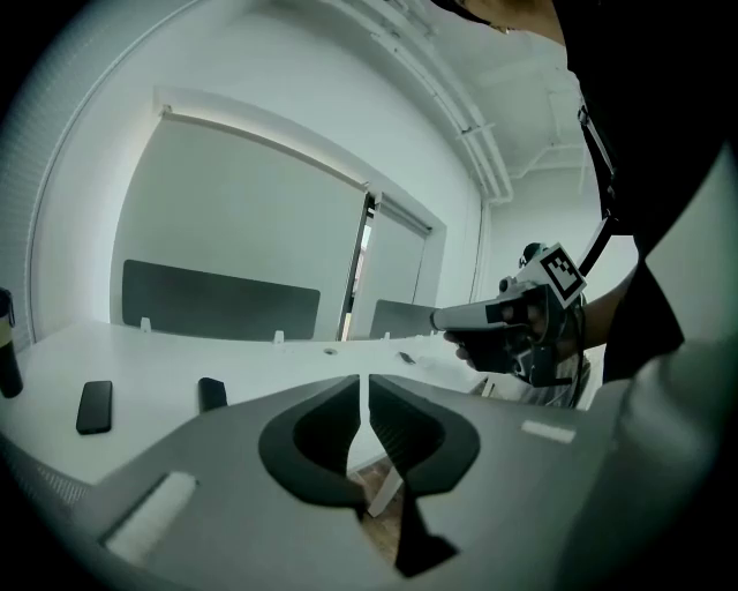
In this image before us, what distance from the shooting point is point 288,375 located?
1.535 ft

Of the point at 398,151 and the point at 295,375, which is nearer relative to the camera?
the point at 295,375

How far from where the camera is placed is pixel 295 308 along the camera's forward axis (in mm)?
704

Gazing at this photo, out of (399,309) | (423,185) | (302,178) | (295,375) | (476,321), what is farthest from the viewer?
(423,185)

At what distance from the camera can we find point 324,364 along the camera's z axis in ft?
1.973

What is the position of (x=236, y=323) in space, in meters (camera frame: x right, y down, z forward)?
(-0.496, 0.116, 0.561)

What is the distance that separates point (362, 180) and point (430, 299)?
3.829 feet

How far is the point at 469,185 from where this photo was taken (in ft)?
6.856

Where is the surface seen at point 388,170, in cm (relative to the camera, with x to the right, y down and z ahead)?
(13.5, -83.8, 103.6)

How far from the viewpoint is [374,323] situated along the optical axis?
3.296 ft

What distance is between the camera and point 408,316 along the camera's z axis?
1.159 metres

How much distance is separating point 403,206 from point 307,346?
128.1 cm

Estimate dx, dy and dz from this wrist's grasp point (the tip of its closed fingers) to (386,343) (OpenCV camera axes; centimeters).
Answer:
(10.3, 24.6, 89.9)

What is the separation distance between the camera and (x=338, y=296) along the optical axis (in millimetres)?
1055

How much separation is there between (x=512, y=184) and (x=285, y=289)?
3.526m

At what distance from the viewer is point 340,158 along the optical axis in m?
0.872

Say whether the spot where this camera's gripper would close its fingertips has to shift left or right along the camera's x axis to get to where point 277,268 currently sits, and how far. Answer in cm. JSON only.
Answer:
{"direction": "left", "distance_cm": 46.1}

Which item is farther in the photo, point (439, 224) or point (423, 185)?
point (439, 224)

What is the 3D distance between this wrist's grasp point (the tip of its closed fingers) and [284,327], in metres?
0.681

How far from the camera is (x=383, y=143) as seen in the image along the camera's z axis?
39.00 inches

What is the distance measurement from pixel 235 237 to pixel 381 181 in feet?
3.120

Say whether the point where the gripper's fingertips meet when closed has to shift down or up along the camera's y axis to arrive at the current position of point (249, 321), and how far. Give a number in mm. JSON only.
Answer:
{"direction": "down", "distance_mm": 56}

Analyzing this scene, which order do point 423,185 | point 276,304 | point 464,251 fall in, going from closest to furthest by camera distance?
point 276,304
point 423,185
point 464,251

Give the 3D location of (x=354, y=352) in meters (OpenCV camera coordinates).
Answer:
(-0.063, 0.272, 0.769)

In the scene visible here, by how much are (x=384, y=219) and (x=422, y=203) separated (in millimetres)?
368

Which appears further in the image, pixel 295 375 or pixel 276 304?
pixel 276 304

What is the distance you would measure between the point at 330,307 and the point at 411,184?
1.110 m
